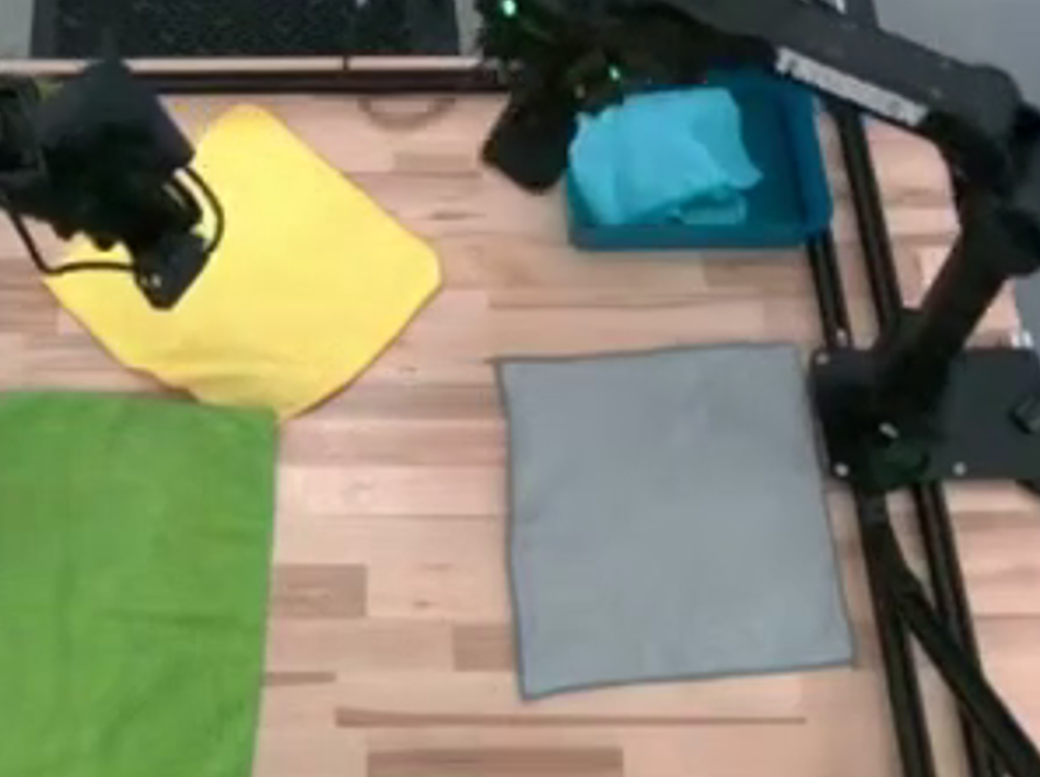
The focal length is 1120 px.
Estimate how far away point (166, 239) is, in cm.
82.2
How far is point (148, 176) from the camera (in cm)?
82.5
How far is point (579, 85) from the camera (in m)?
0.793
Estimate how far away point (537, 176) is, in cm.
82.4
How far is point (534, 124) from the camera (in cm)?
82.5
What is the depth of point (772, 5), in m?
0.666
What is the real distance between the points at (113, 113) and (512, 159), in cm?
28.8
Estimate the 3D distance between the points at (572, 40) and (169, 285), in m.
0.337
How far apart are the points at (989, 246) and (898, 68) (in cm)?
13.6
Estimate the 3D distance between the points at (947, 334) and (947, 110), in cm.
26.3
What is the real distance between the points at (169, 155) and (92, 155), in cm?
8.2
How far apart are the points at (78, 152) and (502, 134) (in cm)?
30.3
